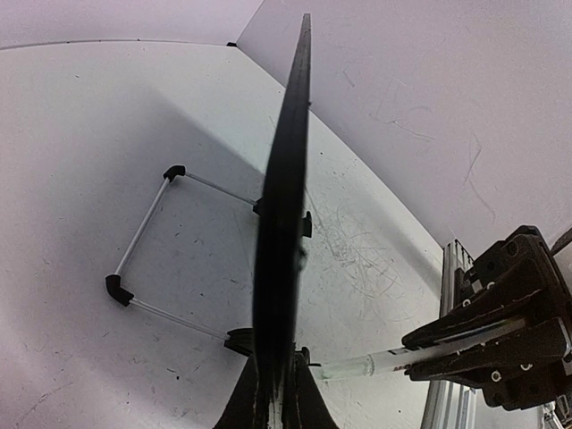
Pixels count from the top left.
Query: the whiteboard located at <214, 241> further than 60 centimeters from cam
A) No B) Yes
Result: A
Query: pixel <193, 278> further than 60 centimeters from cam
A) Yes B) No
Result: B
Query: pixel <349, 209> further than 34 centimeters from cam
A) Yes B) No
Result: A
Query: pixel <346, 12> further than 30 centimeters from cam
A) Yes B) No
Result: A
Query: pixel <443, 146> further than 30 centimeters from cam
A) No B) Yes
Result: B
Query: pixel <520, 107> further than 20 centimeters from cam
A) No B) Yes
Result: B
